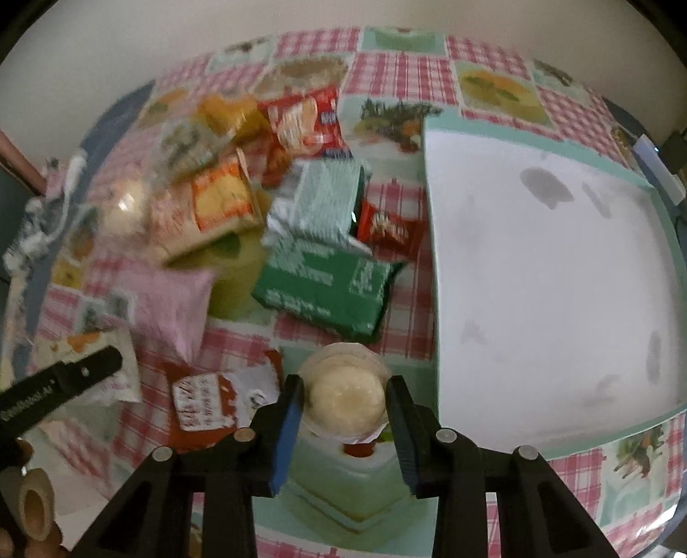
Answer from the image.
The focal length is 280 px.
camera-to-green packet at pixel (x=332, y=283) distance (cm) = 14.6
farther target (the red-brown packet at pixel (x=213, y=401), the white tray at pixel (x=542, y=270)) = white tray
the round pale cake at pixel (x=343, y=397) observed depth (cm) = 9.8
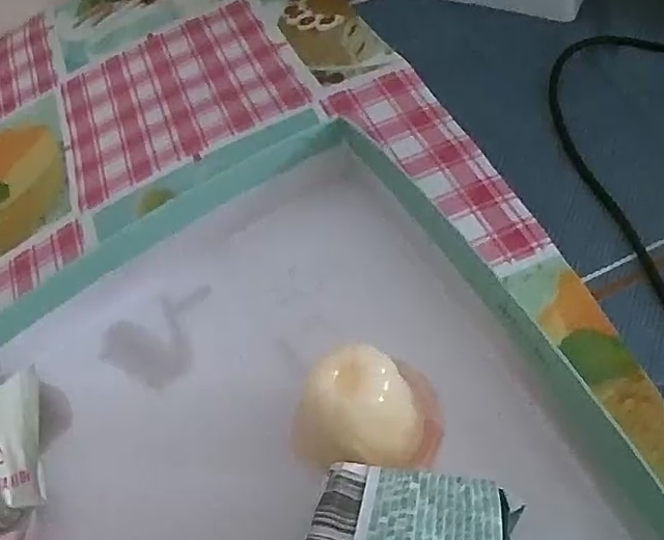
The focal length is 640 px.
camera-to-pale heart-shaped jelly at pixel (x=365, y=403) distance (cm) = 16.7
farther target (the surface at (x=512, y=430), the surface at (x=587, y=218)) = surface at (x=587, y=218)
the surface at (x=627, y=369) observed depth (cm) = 19.5
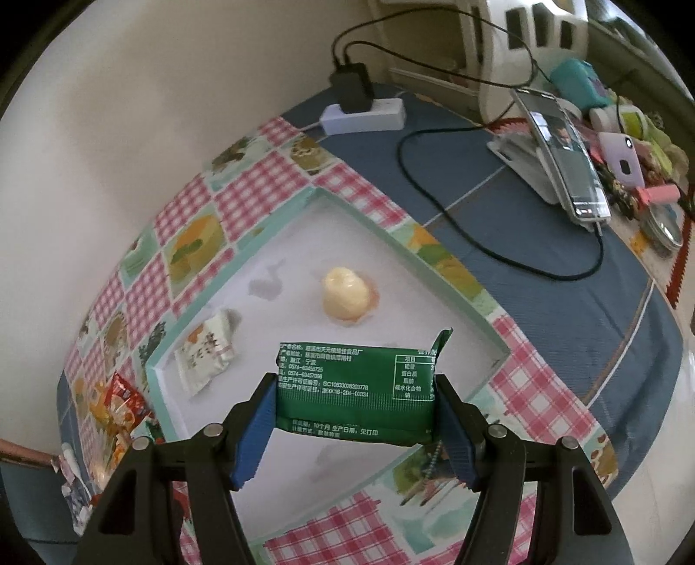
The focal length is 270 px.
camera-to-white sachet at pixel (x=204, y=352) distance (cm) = 22.8
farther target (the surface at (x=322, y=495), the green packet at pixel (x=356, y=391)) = surface at (x=322, y=495)
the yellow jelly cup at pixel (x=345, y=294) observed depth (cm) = 19.3
